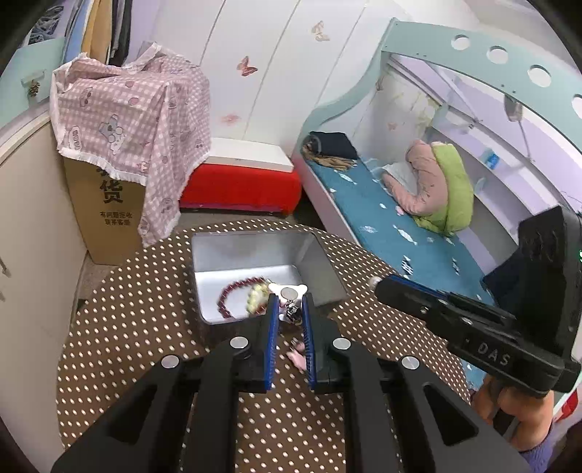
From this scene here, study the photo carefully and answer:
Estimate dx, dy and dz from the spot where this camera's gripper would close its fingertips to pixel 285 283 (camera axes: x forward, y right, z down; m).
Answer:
(0.158, -0.009, 0.016)

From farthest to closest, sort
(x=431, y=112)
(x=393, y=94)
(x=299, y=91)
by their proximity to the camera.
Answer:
(x=431, y=112)
(x=393, y=94)
(x=299, y=91)

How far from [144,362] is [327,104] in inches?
64.67

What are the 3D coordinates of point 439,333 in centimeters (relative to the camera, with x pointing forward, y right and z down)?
(10.3, 8.5, 5.2)

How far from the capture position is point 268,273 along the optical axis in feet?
0.955

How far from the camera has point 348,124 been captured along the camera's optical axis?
149.1 cm

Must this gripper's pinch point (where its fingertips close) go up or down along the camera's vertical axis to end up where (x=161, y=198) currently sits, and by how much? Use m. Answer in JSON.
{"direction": "up", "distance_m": 0.178}

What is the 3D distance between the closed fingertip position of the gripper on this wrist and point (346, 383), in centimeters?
7.0

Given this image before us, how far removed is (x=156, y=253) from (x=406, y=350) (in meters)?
0.368

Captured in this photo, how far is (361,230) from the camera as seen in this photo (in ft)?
3.308

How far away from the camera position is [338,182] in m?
1.277

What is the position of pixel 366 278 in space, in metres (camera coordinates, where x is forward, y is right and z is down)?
(0.349, 0.120, 0.056)

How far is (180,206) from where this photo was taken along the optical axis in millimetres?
1197

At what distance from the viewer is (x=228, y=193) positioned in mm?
1245

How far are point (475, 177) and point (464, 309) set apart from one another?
5.904ft

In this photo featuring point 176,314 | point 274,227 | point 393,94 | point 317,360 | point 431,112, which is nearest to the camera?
point 317,360

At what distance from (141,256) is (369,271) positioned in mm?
346

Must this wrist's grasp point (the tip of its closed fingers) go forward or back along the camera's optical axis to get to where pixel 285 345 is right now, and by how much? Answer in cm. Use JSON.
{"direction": "forward", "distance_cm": 10.0}

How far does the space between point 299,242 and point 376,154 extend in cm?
183.0

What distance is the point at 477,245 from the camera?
1.339m

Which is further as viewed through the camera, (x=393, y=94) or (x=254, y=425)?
(x=393, y=94)

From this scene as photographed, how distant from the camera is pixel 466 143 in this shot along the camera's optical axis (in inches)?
51.35

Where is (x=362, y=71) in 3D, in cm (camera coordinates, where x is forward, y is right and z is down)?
(117.2, 49.2, -120.2)

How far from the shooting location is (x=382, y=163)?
1675mm

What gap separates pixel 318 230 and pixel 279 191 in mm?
1024

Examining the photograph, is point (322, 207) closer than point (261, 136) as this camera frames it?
Yes

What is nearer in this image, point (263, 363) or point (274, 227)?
point (263, 363)
